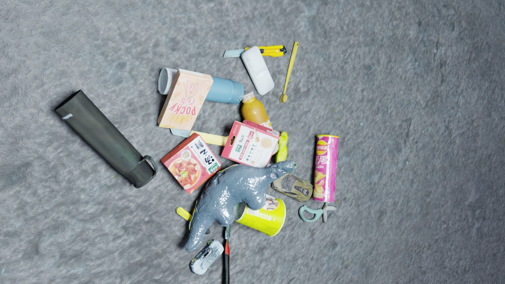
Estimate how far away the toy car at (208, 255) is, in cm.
98.1
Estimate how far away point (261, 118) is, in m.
0.975
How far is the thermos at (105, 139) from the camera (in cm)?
78.9
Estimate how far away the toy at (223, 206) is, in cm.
94.2
